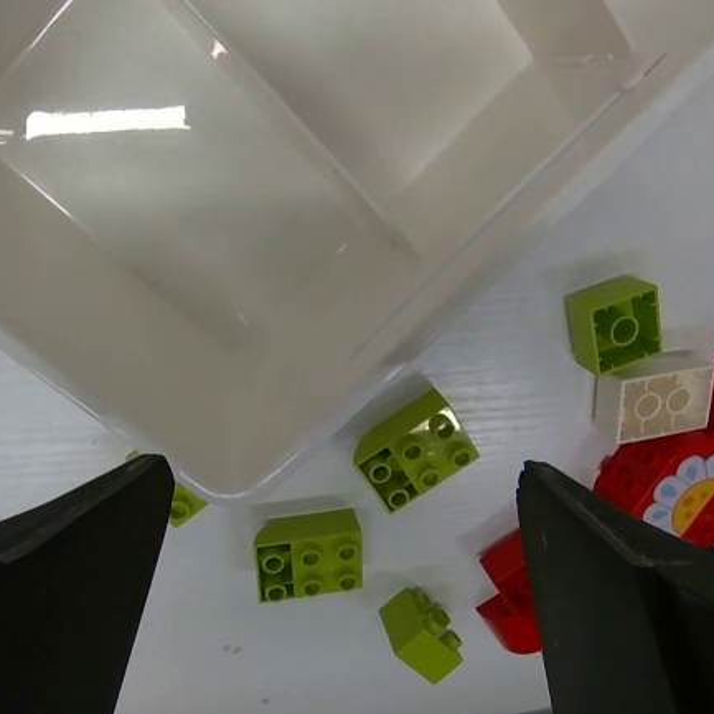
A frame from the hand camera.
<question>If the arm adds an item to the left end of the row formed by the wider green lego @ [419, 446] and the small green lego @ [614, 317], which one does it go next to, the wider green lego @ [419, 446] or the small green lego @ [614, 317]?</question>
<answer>the wider green lego</answer>
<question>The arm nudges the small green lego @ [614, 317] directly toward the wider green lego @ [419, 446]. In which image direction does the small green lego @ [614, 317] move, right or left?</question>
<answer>left</answer>
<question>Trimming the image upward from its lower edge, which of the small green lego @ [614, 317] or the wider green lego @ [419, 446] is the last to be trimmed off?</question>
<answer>the small green lego</answer>
